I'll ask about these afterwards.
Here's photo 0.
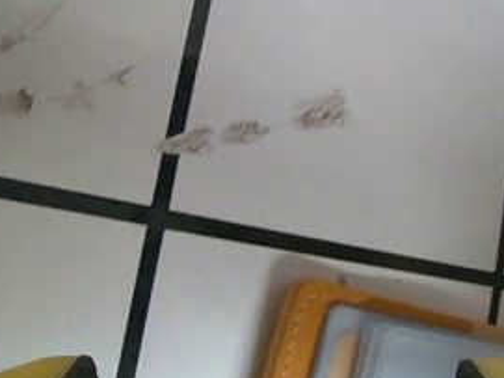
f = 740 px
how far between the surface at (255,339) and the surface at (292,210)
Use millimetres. 29 mm
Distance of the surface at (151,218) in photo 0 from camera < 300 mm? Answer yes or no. yes
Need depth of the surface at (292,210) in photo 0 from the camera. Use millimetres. 164 mm
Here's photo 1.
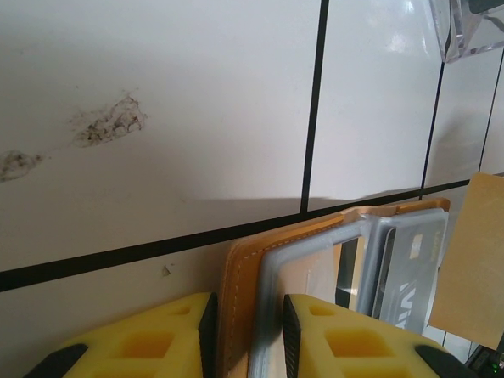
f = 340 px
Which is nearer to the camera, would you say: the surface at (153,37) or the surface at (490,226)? the surface at (153,37)
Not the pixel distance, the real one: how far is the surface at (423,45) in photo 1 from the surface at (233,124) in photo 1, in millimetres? 115 mm
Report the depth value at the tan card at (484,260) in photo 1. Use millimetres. 170 mm
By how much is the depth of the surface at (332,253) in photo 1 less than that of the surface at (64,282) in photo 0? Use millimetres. 26 mm
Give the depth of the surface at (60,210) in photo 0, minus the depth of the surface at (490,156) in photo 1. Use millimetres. -123 mm
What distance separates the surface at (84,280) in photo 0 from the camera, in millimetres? 141 mm
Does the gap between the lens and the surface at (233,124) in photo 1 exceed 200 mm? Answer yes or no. no
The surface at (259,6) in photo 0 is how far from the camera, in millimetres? 157 mm
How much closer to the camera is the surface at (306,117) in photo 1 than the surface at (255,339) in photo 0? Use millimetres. 52 mm
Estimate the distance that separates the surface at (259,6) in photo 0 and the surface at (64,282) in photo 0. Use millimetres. 70 mm
